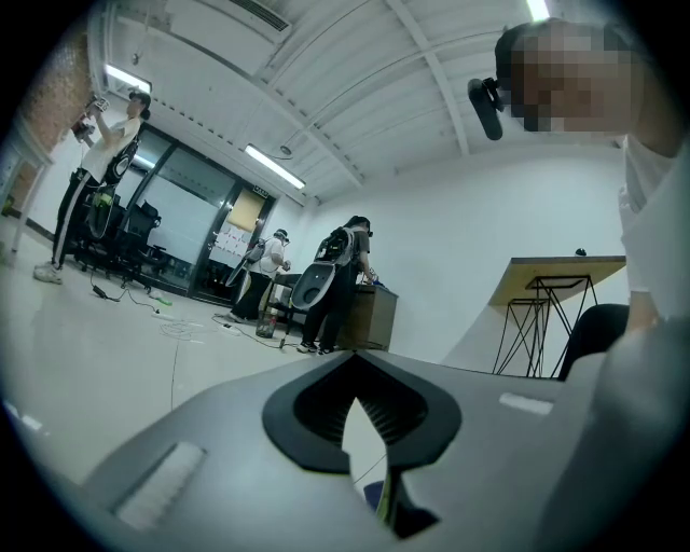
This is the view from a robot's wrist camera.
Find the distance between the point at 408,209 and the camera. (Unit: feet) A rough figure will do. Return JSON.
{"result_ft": 7}
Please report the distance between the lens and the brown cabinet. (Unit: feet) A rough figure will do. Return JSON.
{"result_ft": 4}
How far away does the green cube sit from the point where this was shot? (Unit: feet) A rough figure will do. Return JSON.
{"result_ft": null}
